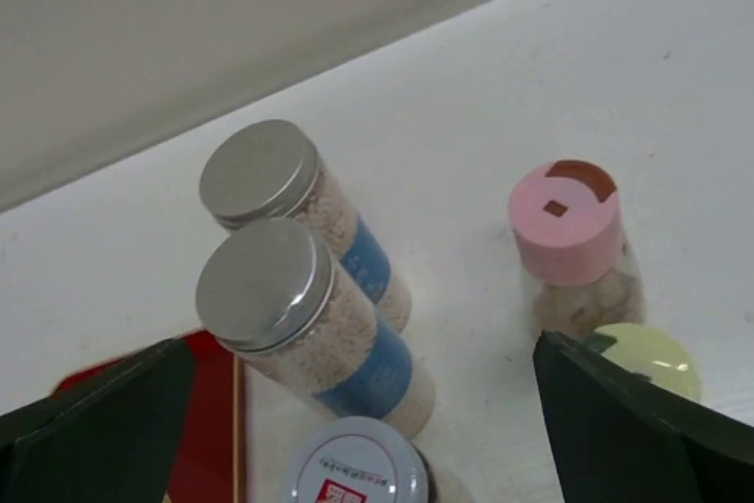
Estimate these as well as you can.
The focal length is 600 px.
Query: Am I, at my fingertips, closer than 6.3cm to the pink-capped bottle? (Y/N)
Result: N
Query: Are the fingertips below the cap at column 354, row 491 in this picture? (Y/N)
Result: N
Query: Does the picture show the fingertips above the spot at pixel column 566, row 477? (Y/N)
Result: Y
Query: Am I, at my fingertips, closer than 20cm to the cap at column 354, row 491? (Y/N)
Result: Y
